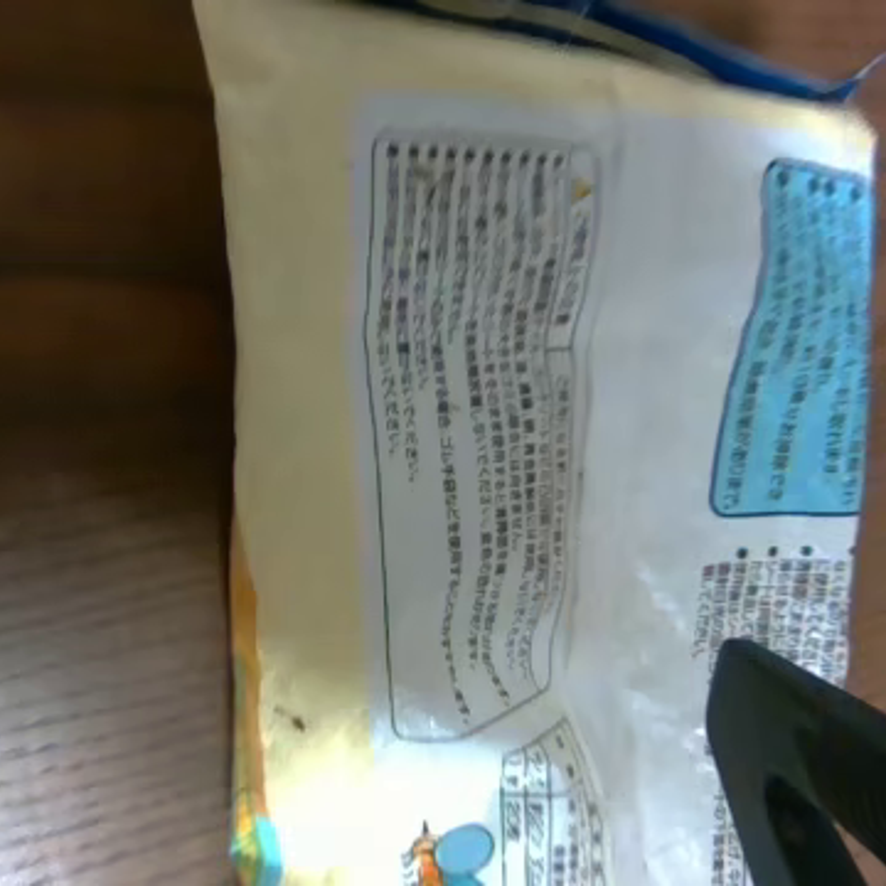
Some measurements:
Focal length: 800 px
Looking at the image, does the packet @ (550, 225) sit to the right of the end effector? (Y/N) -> Y
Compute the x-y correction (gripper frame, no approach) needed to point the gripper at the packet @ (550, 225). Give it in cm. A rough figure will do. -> right: 4 centimetres, up: 5 centimetres
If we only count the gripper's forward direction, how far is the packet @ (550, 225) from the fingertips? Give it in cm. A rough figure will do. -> 6 centimetres
